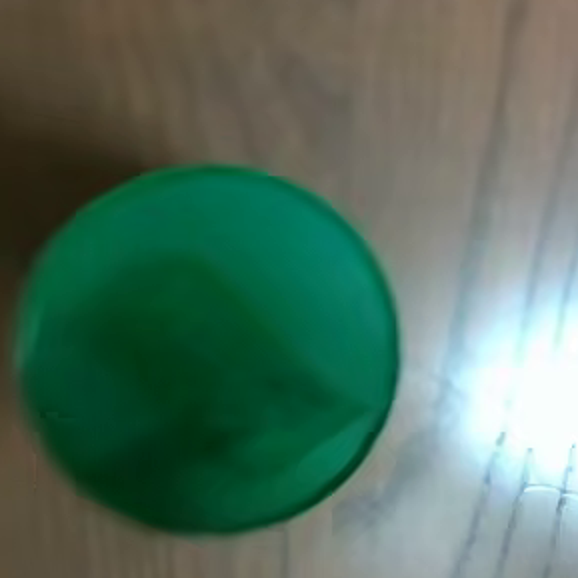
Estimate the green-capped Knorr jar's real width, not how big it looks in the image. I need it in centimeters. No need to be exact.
The true width of the green-capped Knorr jar is 6cm.
